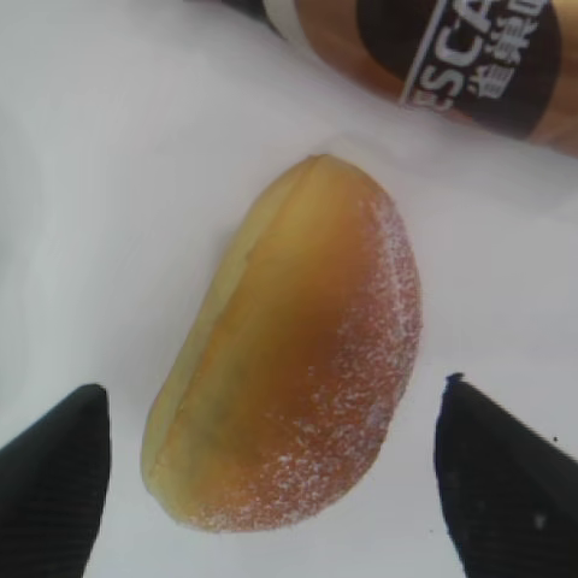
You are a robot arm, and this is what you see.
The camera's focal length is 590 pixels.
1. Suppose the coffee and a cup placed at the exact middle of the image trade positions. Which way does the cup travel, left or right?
Right.
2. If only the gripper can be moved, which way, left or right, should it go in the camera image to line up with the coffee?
Right.
